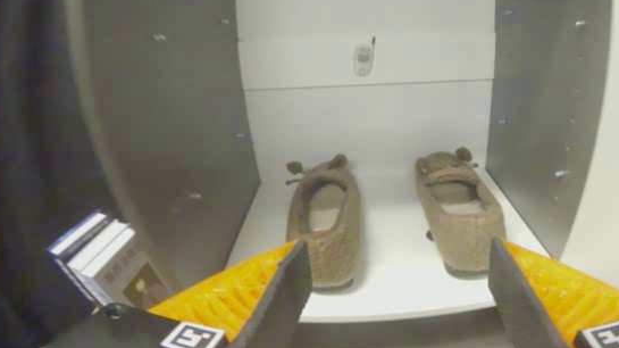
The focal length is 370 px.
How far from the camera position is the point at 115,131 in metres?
0.23

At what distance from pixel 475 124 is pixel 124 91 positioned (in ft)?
1.45

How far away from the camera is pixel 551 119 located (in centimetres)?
29.2

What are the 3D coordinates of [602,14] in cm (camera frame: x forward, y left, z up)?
(17.2, -19.6, 11.9)

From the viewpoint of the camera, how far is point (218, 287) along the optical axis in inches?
4.88

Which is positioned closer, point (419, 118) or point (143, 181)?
point (143, 181)

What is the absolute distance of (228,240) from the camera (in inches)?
16.36

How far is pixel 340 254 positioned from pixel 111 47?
252 millimetres

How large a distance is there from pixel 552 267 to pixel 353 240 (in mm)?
229

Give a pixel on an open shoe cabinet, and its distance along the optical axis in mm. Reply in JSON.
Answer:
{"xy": [358, 19], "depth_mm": 432}

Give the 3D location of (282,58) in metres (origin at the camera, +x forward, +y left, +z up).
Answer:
(0.470, 0.041, 0.170)

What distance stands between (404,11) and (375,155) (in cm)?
23.3

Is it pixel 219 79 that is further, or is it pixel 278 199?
pixel 278 199

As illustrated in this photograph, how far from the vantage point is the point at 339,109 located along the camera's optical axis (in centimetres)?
49.9

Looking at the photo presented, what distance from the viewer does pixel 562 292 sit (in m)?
0.09

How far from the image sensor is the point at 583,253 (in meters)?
0.24

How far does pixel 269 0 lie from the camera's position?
431 millimetres

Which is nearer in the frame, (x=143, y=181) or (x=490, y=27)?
(x=143, y=181)
